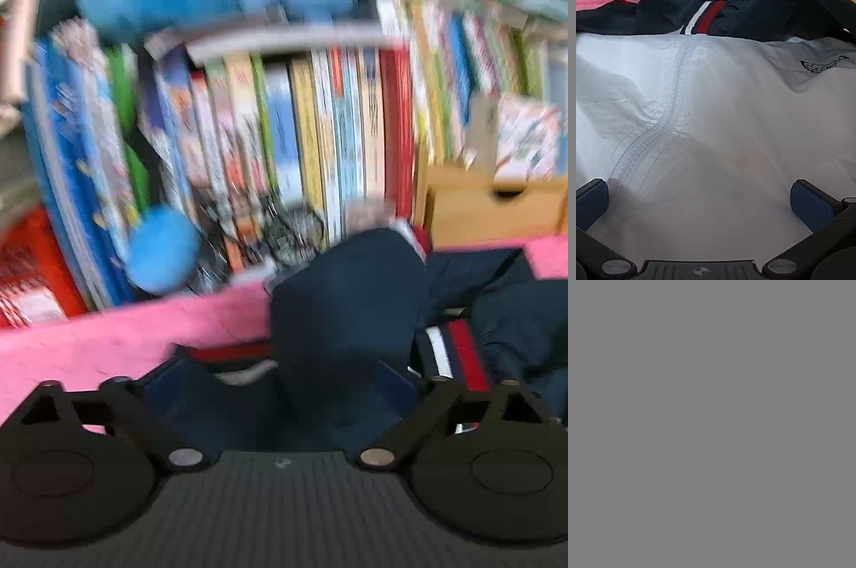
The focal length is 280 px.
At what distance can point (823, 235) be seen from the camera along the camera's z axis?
71 millimetres

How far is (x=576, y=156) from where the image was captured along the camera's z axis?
0.156 meters

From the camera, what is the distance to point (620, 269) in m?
0.056

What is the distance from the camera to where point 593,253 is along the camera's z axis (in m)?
0.060

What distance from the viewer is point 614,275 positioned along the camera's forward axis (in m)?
0.054

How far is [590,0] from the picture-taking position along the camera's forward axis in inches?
19.28

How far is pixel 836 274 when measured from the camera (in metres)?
0.053

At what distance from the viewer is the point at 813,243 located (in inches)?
2.67

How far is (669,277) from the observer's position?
54mm
